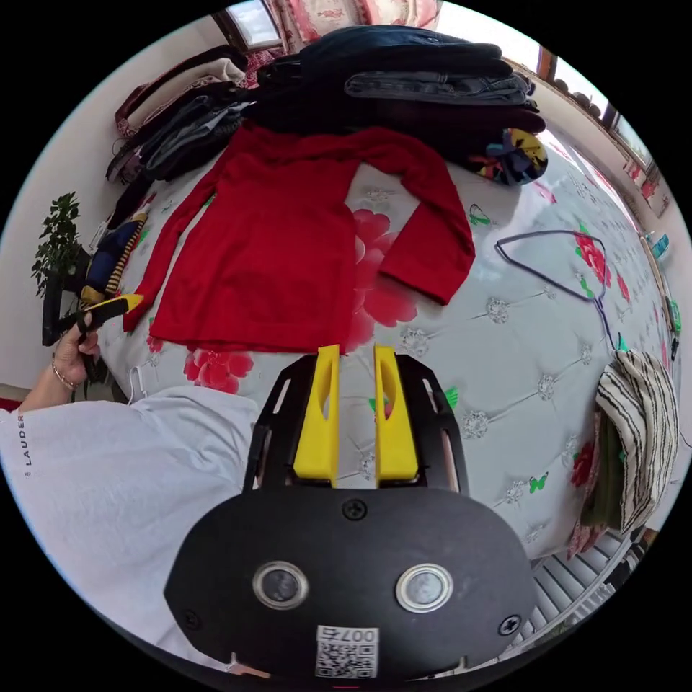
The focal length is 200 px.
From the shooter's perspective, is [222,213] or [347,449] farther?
[222,213]

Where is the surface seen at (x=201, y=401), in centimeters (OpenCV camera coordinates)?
(-18.9, 6.4, 21.7)

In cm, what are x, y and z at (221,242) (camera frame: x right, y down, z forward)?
(-19.6, -16.9, 25.2)

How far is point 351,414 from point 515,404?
18.4 cm

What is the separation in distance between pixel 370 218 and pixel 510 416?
296mm

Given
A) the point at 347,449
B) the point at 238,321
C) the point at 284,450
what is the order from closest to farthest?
the point at 284,450, the point at 347,449, the point at 238,321

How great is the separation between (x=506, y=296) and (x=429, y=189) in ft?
0.595

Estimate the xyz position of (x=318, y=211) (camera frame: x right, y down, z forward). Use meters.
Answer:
(-0.040, -0.193, 0.238)

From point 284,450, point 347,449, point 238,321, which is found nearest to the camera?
point 284,450

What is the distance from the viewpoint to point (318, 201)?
0.243 meters

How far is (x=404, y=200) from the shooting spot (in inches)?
9.21

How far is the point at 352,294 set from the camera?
0.711ft

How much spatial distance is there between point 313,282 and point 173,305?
246 mm

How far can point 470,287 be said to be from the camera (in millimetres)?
201

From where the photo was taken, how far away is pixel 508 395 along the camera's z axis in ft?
0.581

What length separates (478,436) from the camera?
17.5cm

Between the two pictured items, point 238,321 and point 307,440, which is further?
point 238,321

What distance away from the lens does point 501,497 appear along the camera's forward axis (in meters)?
0.155

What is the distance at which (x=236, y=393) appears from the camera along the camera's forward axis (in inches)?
8.54

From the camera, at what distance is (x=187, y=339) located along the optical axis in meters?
0.237

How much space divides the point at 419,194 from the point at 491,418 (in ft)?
0.986

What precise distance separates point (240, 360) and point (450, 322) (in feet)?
0.801

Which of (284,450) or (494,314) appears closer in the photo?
(284,450)
